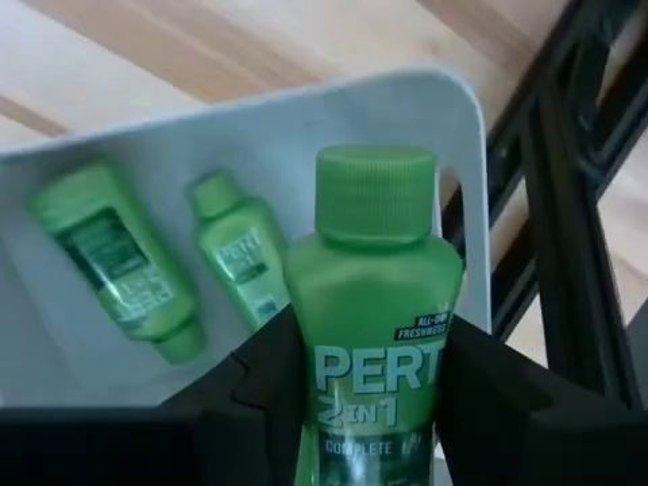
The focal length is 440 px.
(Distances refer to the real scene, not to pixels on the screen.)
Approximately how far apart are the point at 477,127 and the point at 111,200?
0.146 meters

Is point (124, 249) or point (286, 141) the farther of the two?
point (286, 141)

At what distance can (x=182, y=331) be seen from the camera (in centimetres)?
20.2

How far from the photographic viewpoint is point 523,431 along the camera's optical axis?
0.059 m

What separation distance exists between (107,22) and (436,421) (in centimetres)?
19.4

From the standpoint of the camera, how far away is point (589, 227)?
0.171 meters

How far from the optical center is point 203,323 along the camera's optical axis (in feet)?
0.752

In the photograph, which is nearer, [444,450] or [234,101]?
[444,450]

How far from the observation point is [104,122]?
195 millimetres

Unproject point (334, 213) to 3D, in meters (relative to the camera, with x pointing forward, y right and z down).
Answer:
(0.083, 0.002, -0.005)

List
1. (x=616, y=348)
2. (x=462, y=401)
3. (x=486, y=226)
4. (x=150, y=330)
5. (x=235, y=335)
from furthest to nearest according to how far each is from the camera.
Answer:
(x=235, y=335)
(x=150, y=330)
(x=486, y=226)
(x=616, y=348)
(x=462, y=401)

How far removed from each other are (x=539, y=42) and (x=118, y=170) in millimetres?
218

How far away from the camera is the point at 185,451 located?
0.118 feet

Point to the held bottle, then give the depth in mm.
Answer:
(374,324), 79 mm

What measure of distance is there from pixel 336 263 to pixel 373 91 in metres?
0.097

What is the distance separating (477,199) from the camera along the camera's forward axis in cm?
16.9

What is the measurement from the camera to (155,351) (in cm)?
22.6

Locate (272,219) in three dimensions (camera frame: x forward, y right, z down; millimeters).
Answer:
(196, -23, -10)
